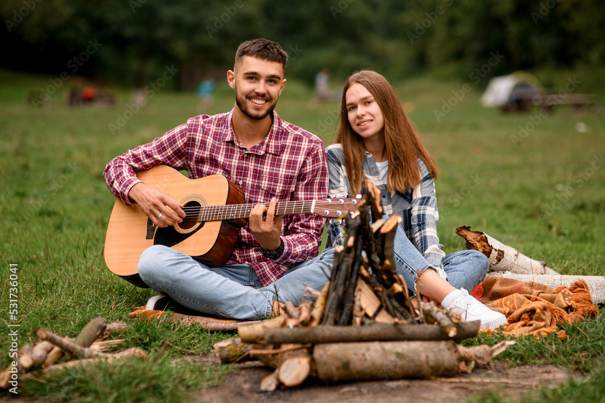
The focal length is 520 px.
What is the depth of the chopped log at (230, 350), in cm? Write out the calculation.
Edge pixels: (215, 353), (251, 345)
Physical size ≈ 18.6 cm
Size in the image = √((251 - 215)² + (353 - 345)²) = 37 px
Depth = focal length × physical size / size in the image = 520 × 18.6 / 37 = 261.4 cm
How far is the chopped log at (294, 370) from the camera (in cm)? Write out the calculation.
Edge pixels: (293, 351), (293, 386)
Physical size ≈ 15.6 cm
Size in the image = 386 - 351 = 35 px
Depth = focal length × physical size / size in the image = 520 × 15.6 / 35 = 231.8 cm
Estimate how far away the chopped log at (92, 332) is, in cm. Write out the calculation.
Edge pixels: (103, 318), (79, 345)
Physical size ≈ 19.0 cm
Size in the image = √((103 - 79)² + (345 - 318)²) = 36 px
Depth = focal length × physical size / size in the image = 520 × 19.0 / 36 = 274.4 cm
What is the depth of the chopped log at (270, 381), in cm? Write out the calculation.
Edge pixels: (277, 368), (261, 390)
Physical size ≈ 12.5 cm
Size in the image = √((277 - 261)² + (390 - 368)²) = 27 px
Depth = focal length × physical size / size in the image = 520 × 12.5 / 27 = 240.7 cm
